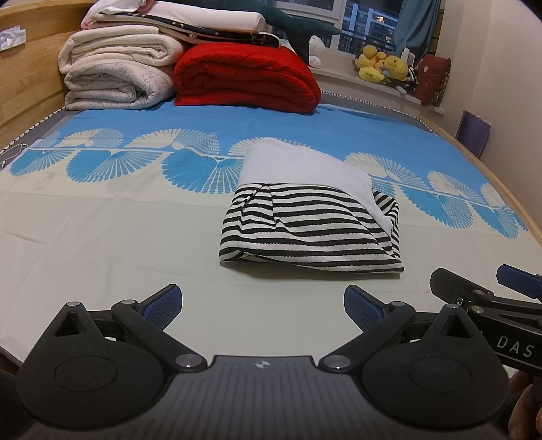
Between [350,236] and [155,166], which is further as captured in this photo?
[155,166]

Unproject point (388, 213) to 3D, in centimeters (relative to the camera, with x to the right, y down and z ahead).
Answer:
(22.3, -2.2, 41.6)

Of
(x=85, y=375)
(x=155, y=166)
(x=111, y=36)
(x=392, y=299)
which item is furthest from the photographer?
(x=111, y=36)

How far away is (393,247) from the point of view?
0.382m

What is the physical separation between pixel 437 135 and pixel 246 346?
1457mm

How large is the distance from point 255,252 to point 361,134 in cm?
76.2

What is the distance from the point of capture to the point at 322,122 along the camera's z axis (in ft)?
2.963

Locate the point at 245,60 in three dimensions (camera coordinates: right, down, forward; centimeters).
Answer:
(-7.0, -59.2, 76.0)

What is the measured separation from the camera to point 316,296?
1.086ft

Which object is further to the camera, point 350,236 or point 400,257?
point 400,257

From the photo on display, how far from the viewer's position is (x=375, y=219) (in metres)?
0.386

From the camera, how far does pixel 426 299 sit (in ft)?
1.113

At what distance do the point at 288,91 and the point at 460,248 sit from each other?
0.794 meters

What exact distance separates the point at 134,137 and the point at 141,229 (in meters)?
0.416

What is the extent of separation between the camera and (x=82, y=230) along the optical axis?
0.365m

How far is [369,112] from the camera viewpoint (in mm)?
1149

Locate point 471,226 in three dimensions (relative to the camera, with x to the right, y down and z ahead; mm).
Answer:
(561, 3, 516)

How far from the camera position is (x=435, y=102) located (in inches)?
48.90

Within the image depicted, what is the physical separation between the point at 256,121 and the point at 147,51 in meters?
0.560

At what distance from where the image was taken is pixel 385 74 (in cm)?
125.0

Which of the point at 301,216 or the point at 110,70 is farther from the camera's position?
the point at 110,70

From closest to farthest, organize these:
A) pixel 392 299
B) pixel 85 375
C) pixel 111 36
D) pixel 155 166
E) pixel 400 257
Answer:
pixel 85 375 < pixel 392 299 < pixel 400 257 < pixel 155 166 < pixel 111 36

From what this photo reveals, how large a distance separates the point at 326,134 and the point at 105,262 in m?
0.758
